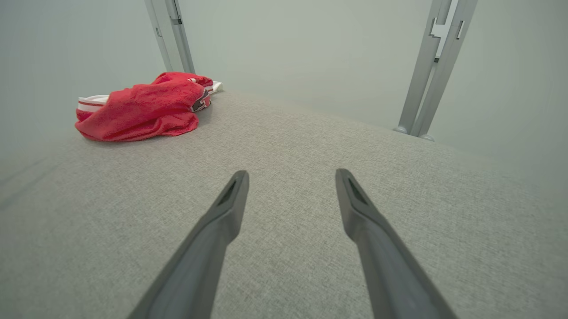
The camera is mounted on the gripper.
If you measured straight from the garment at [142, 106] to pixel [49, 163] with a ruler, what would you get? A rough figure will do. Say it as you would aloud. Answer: Sixteen centimetres.
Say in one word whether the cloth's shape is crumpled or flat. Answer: Crumpled
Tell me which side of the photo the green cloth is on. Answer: The cloth on the left side is red, not green.
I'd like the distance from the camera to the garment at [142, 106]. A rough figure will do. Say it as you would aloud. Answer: Thirty-one centimetres.
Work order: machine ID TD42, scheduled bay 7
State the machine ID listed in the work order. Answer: Machine ID TD42
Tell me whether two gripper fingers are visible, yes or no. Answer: Yes, two are visible.
